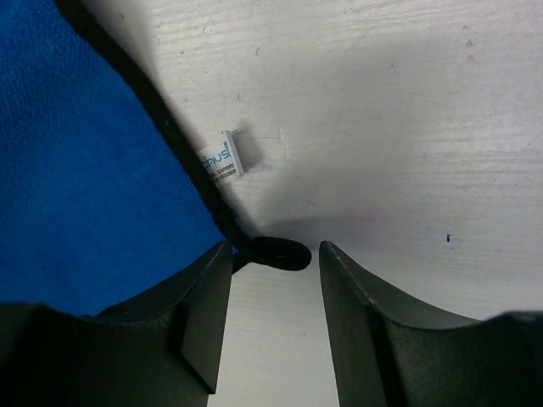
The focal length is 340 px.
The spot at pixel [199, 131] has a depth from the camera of 156mm.
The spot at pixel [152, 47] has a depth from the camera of 145mm.
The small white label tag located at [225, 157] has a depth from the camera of 158mm.
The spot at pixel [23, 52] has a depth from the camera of 149mm.
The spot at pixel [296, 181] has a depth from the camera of 153mm.
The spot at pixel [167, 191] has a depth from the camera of 168mm.
